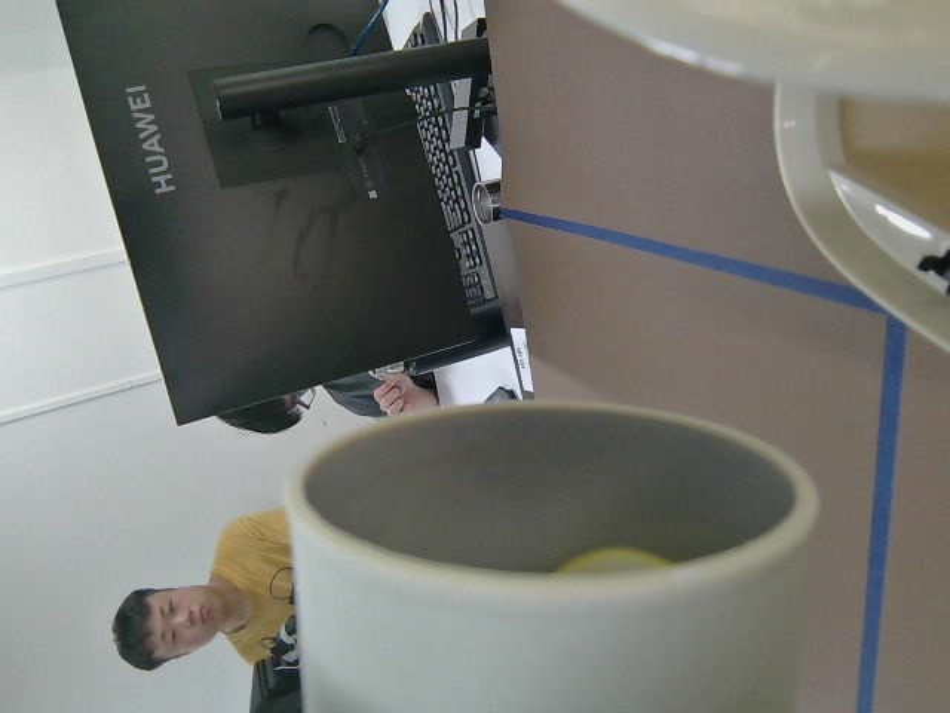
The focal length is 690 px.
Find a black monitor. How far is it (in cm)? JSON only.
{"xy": [285, 236], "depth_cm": 68.9}
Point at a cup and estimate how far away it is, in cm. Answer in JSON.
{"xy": [437, 520], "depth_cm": 14.7}
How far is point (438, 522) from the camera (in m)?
0.147
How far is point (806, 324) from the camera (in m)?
0.372
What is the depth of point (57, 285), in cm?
222.5
